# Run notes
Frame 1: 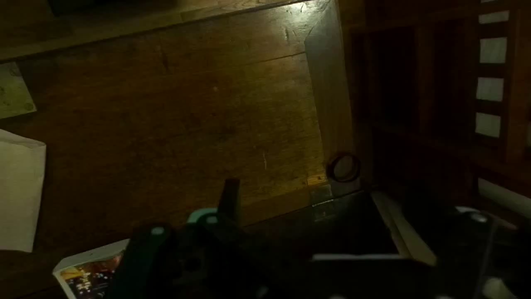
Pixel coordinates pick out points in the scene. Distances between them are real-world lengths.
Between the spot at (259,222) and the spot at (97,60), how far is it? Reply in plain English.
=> It comes to 34.3 cm.
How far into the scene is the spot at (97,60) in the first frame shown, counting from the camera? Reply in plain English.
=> Depth: 40.8 cm.
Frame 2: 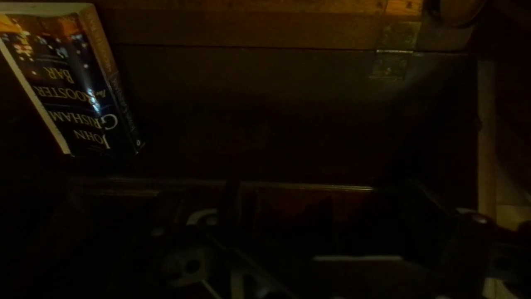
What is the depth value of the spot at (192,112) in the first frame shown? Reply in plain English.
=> It's 45.4 cm away.
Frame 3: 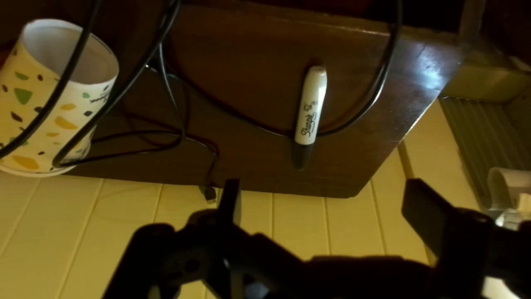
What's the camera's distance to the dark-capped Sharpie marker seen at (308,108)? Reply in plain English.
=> 28.4 cm.
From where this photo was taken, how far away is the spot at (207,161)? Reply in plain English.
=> Roughly 38.1 cm from the viewpoint.
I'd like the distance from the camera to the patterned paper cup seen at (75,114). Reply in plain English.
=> Somewhere near 22.5 cm.
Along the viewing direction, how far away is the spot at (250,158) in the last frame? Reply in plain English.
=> 37.6 cm, roughly.
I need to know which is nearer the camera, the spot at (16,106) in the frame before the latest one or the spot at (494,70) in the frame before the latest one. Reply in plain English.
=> Going with the spot at (494,70) in the frame before the latest one.
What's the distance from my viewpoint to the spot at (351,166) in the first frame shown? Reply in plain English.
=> Its depth is about 53.1 cm.
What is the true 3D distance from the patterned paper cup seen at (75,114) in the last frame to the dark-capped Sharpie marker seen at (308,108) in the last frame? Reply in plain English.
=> About 19.1 cm apart.
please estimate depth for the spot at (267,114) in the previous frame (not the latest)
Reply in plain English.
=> 39.7 cm from the camera.
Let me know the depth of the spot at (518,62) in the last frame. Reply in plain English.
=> Looks like 70.9 cm.
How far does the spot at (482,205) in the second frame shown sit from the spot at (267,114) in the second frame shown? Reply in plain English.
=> About 25.5 cm apart.
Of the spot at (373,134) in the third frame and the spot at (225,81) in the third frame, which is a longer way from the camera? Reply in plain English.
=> It's the spot at (373,134) in the third frame.
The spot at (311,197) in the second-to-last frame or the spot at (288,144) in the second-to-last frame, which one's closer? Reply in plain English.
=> It looks like the spot at (288,144) in the second-to-last frame is nearer.
